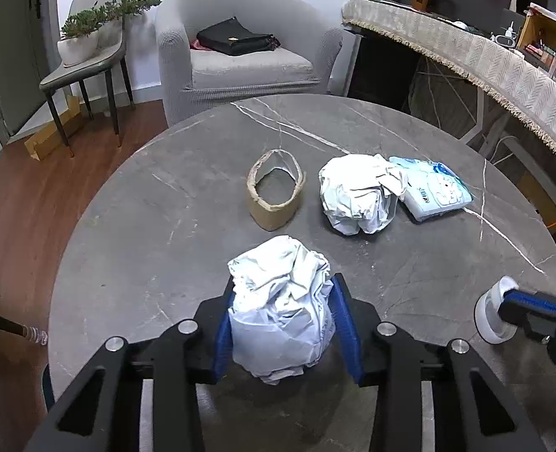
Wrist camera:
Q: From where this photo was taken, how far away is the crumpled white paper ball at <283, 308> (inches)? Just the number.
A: 3.3
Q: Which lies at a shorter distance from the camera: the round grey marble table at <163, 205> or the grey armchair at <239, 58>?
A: round grey marble table
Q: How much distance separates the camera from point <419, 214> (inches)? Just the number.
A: 6.4
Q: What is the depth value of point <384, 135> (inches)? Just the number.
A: 9.8
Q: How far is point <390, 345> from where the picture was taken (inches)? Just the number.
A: 2.7
